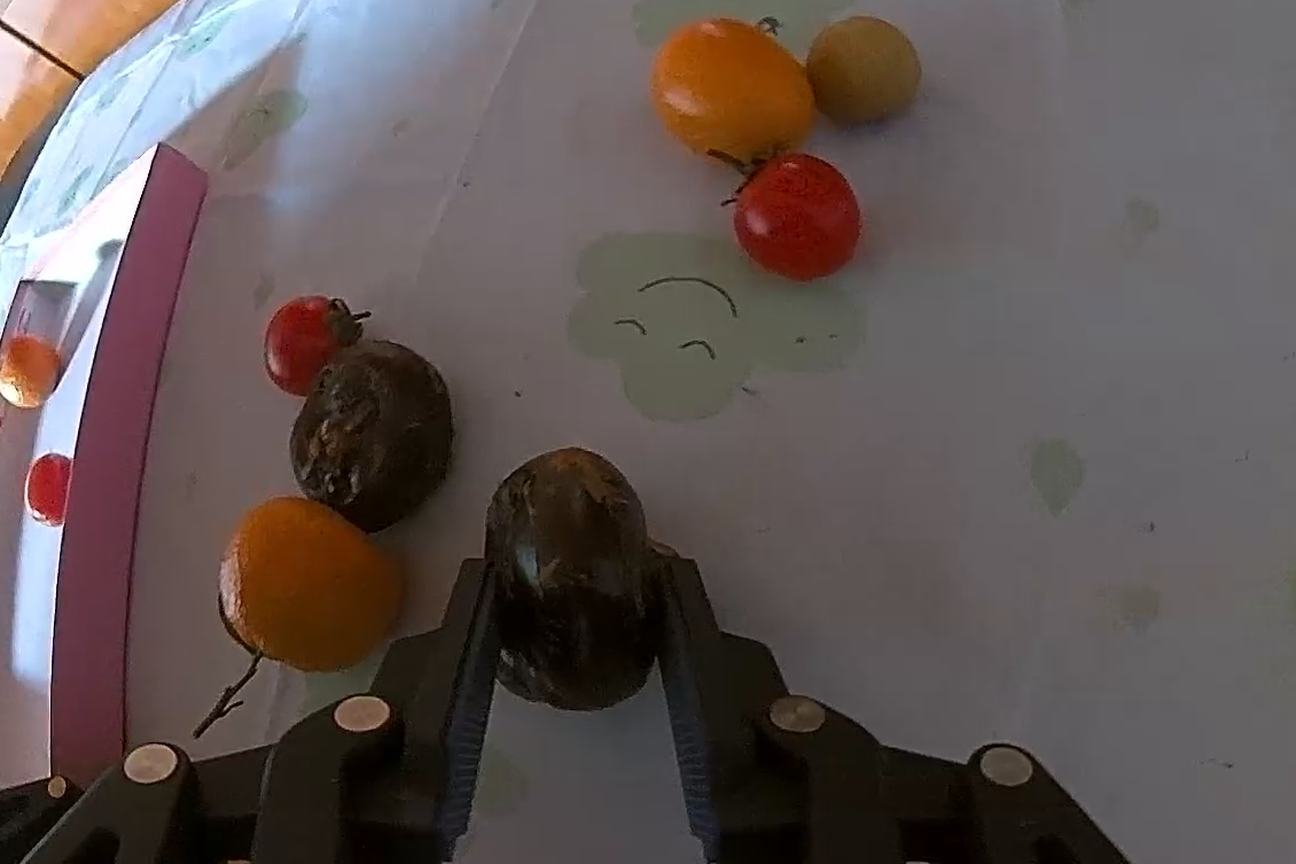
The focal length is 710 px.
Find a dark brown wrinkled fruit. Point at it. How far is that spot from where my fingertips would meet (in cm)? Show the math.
Where the fingertips would meet: at (584, 588), depth ≈ 12.9 cm
Dark brown wrinkled fruit: at (575, 566), depth ≈ 10.3 cm
Ahead = object depth − fingertip depth = 10.3 − 12.9 = -2.6 cm
Right of the fingertips ≈ -0.2 cm
Down from the fingertips ≈ -1.1 cm
Distance = √(ahead² + right² + down²) = √((-2.6)² + (-0.2)² + (-1.1)²) = 2.8 cm
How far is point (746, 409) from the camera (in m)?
0.140
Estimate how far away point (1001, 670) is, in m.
0.100
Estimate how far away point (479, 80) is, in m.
0.212
